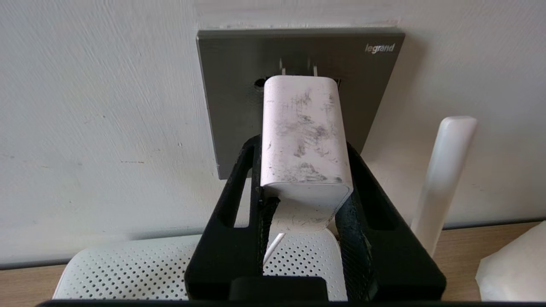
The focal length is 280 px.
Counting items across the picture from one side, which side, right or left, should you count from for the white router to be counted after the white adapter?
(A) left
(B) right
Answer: B
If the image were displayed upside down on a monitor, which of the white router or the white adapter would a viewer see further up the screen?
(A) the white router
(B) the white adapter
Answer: A
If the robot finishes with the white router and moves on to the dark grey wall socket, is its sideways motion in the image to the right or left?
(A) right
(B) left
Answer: A
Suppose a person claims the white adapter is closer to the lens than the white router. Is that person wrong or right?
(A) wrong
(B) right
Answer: B
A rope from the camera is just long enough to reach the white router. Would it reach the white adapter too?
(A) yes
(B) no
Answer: A
